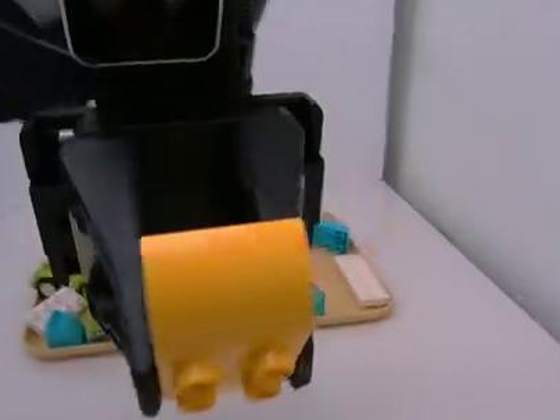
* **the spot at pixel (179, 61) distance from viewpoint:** 163 mm
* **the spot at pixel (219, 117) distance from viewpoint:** 175 mm
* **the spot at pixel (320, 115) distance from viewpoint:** 200 mm
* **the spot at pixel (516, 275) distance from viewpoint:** 614 mm
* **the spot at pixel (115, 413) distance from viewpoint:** 427 mm
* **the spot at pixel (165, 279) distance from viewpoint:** 96 mm
